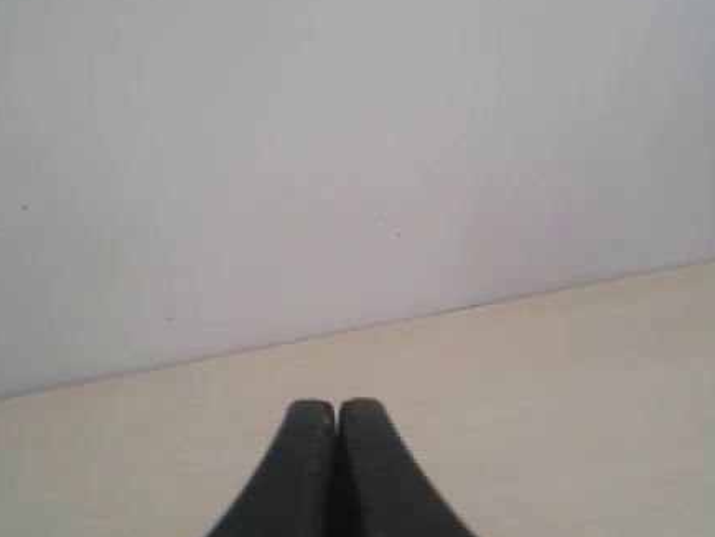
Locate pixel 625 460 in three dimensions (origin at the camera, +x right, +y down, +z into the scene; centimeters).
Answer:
(15.9, 11.3, 49.6)

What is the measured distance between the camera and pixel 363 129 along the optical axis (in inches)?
25.87

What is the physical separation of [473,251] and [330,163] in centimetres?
15.2

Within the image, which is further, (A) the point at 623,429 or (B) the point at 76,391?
(B) the point at 76,391

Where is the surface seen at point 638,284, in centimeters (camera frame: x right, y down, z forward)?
(24.5, 1.3, 72.2)

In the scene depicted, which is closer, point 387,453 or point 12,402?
point 387,453

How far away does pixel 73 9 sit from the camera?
0.59m

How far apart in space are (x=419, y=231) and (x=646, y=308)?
194 mm

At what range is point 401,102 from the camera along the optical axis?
65.3 cm

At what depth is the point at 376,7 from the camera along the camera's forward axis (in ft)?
2.03

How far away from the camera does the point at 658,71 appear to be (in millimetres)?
675

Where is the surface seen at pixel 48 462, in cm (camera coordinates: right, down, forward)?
(-22.2, 13.9, 58.7)

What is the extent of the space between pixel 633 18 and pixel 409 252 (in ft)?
0.86

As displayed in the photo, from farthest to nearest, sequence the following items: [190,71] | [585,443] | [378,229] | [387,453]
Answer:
[378,229] > [190,71] > [585,443] > [387,453]

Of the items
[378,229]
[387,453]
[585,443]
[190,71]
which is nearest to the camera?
[387,453]

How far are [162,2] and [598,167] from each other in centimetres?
38.4

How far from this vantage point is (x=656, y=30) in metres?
0.66

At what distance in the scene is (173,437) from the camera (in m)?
0.59

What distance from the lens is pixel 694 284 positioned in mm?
707

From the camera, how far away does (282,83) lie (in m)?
0.63

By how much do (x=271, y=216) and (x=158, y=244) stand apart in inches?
3.78

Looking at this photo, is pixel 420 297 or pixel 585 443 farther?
pixel 420 297

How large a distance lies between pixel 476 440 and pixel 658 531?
0.417 ft
